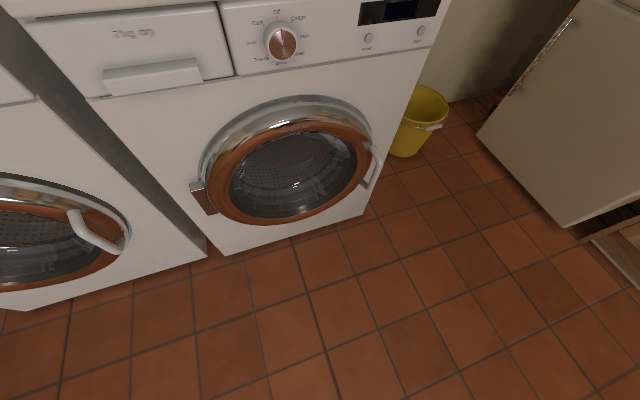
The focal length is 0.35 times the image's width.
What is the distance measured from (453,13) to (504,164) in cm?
74.0

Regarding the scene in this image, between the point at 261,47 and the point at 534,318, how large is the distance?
48.56 inches

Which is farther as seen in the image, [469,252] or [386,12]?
[469,252]

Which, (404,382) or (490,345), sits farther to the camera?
(490,345)

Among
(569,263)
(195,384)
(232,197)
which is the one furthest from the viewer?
(569,263)

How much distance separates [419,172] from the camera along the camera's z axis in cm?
124.9

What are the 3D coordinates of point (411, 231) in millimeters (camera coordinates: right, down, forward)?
(401, 138, 1074)

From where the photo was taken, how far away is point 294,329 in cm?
85.7

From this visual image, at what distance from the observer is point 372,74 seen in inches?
19.31

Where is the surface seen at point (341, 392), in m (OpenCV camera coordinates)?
(0.068, 0.605, 0.772)

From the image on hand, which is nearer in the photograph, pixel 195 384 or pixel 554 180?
pixel 195 384

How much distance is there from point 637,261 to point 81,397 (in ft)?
6.594

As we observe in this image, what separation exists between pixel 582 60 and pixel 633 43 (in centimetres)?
12.1

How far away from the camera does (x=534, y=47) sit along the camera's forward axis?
4.627 ft

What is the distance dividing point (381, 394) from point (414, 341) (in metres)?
0.198

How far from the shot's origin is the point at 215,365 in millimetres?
794

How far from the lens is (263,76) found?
0.418m

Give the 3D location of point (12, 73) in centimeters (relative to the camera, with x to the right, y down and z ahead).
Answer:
(-40.6, -16.7, 32.4)

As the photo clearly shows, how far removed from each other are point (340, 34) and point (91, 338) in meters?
1.158

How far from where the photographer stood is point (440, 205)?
3.776 ft

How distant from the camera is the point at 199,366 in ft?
2.594

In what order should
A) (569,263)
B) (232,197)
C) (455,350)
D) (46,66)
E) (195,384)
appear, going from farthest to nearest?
(569,263), (455,350), (195,384), (232,197), (46,66)

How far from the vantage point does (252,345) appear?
827mm
